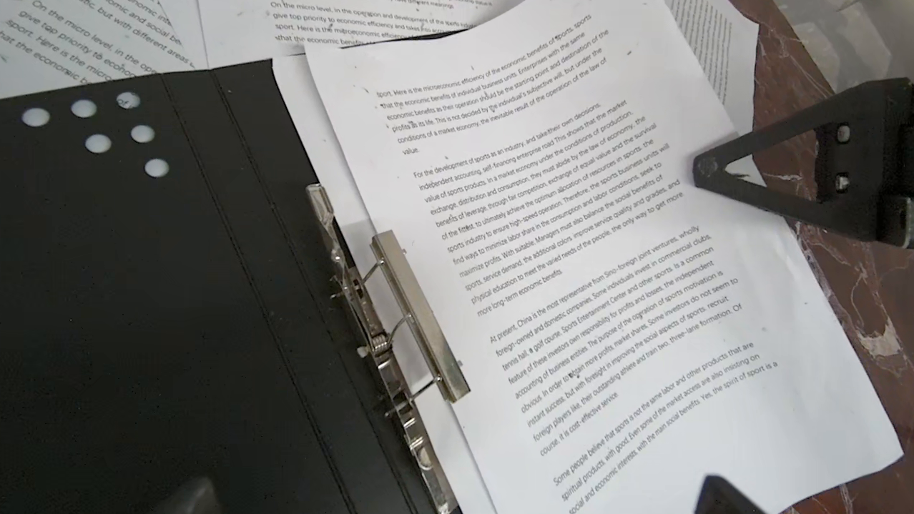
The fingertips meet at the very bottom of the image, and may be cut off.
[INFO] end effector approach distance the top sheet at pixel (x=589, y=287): 0.158 m.
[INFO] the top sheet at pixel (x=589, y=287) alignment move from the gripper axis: Right: 0.075 m / down: 0.055 m.
